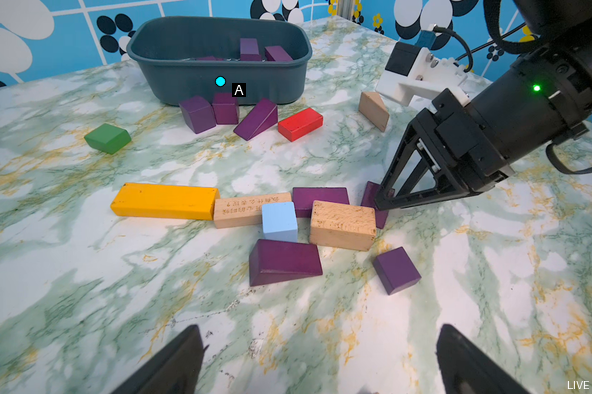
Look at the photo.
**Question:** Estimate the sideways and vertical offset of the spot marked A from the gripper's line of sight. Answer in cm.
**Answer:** left: 12.8 cm, up: 7.6 cm

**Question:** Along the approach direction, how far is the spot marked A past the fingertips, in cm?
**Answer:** 29.8 cm

